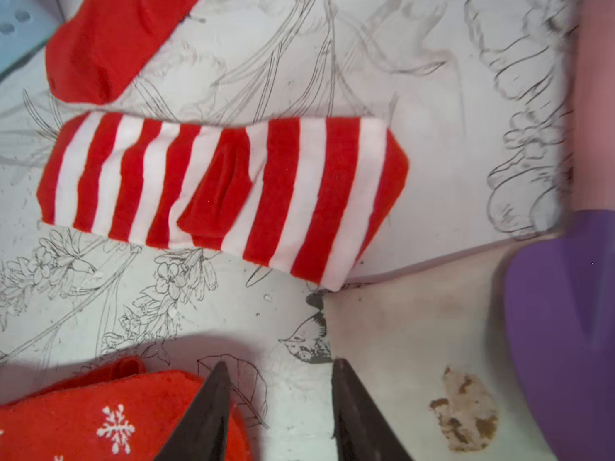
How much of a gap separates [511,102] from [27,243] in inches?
12.40

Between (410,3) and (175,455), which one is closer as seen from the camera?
(175,455)

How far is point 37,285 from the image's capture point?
177 millimetres

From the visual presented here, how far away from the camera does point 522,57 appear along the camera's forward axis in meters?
0.157

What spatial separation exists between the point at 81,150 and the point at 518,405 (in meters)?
0.272

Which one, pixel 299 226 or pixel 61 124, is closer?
pixel 299 226

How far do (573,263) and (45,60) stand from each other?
1.121ft

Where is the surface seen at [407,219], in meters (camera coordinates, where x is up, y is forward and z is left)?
(0.006, 0.155, -0.052)

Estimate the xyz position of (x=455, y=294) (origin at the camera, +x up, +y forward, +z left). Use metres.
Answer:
(-0.028, 0.140, -0.069)

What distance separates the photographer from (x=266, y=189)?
146 millimetres

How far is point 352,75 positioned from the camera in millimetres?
166

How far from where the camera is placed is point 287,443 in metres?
0.150

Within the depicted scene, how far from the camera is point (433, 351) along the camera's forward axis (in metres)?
0.140

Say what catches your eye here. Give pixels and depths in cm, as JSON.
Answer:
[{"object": "purple trowel", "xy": [596, 319], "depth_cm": 12.6}, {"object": "plain red sock", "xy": [113, 39], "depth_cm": 18.4}, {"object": "folded striped sock", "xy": [217, 194], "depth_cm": 14.8}]

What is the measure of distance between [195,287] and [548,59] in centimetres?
22.4

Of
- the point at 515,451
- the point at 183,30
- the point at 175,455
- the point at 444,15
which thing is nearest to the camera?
the point at 175,455

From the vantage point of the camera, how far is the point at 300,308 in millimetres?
156

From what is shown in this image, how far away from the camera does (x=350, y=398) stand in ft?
0.258
